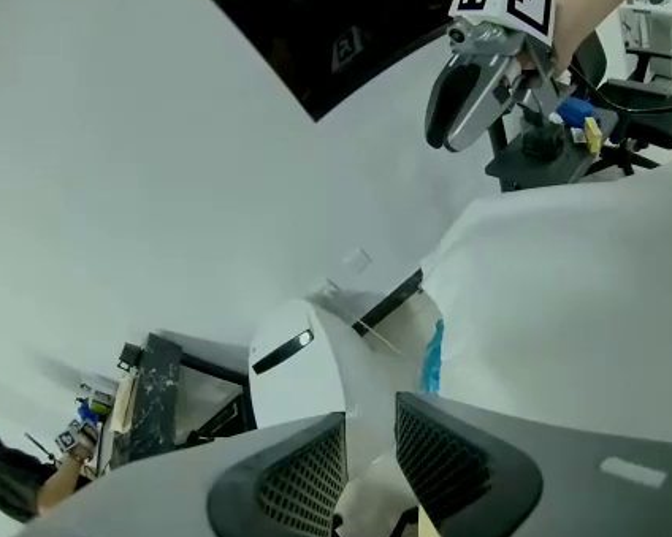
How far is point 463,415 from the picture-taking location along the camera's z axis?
0.229 feet

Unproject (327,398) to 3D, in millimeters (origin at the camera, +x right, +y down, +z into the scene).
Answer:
(-32, 375, 637)

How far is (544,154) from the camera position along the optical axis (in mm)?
450

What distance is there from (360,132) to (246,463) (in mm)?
834

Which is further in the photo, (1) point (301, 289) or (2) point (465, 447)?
(1) point (301, 289)

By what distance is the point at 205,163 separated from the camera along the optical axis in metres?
0.631

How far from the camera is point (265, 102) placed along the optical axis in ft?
1.950

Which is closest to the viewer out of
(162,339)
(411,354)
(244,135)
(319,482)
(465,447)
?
(465,447)

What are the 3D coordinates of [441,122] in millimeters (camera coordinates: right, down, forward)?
(109, -159, 221)

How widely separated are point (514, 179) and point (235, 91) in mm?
767

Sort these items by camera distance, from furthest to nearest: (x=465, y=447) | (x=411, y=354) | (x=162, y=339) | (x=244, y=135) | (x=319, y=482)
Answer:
(x=411, y=354), (x=162, y=339), (x=244, y=135), (x=319, y=482), (x=465, y=447)

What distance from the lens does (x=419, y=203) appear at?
92.8 cm

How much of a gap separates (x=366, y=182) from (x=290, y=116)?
1.093ft

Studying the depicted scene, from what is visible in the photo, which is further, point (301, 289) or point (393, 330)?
point (393, 330)

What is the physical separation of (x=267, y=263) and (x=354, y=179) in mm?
427

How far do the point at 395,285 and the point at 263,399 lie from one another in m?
0.757

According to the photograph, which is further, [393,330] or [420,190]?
[393,330]

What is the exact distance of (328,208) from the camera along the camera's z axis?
82.8 centimetres

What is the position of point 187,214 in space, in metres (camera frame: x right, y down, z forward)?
(-0.457, -0.168, 0.686)

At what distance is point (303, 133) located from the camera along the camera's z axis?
2.210ft

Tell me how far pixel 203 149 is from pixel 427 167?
762 millimetres

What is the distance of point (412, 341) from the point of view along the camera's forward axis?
3.511 ft

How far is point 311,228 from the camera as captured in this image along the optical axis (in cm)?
84.9
